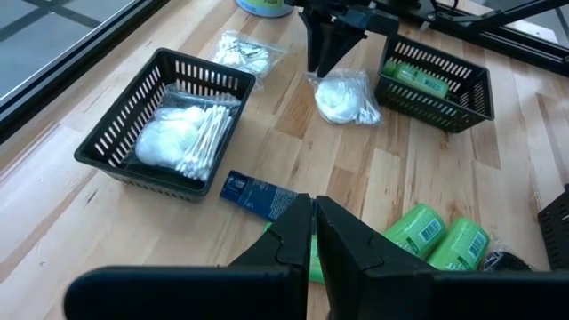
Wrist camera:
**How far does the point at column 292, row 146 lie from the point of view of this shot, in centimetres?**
Somewhere near 34.5 cm.

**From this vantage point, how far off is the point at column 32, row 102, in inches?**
About 11.8 in.

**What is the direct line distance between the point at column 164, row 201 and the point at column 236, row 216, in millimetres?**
~72 mm

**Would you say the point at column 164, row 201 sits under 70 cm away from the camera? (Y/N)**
Y.

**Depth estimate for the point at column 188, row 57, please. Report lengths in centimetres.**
I'd estimate 31.6 cm.

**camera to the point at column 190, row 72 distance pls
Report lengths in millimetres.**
327 mm from the camera.

